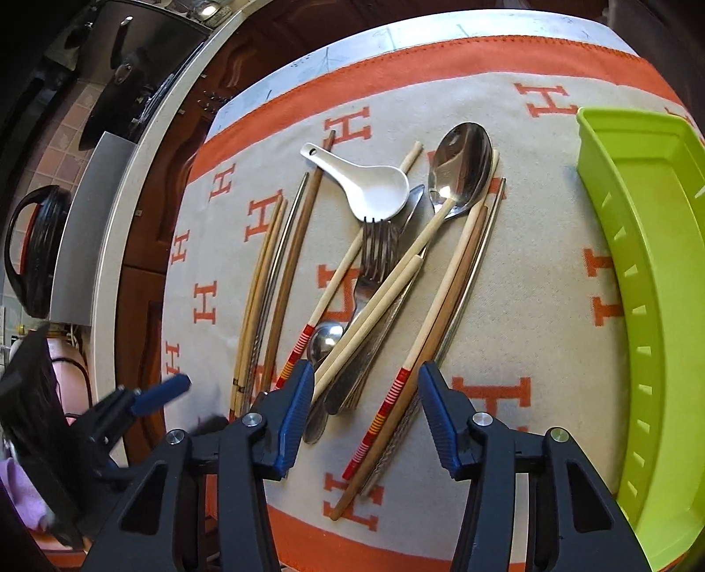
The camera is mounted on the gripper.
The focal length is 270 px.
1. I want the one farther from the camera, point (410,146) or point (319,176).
Point (319,176)
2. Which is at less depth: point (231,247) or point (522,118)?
Point (522,118)
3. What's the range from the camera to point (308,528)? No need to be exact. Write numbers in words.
Seventeen centimetres
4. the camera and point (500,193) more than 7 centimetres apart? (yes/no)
Yes
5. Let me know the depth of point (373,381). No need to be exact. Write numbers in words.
Sixteen centimetres
